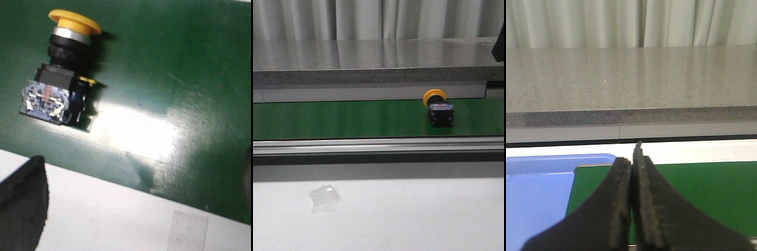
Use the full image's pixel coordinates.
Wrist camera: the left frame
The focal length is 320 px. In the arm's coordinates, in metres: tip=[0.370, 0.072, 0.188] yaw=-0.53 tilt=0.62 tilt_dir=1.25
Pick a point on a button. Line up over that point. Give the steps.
Button: pixel (62, 68)
Spot straight below the gripper: (172, 172)
Gap right in the image ≈ -0.071 m
Gap up in the image ≈ 0.072 m
Image right, in the arm's axes = (cos(yaw), sin(yaw)) = (cos(-0.53), sin(-0.53)) = (0.863, -0.506)
Image up, in the arm's axes = (-sin(yaw), cos(yaw)) = (0.506, 0.863)
Move = gap right × image right + gap up × image up = -0.071 × (0.863, -0.506) + 0.072 × (0.506, 0.863) = (-0.025, 0.098) m
Target = tip + move = (0.370, 0.072) + (-0.025, 0.098) = (0.345, 0.170) m
Length of the move = √((-0.025)² + 0.098²) = 0.101 m
Lined up before moving (within 0.02 m)? 0.101 ≥ 0.02, so no
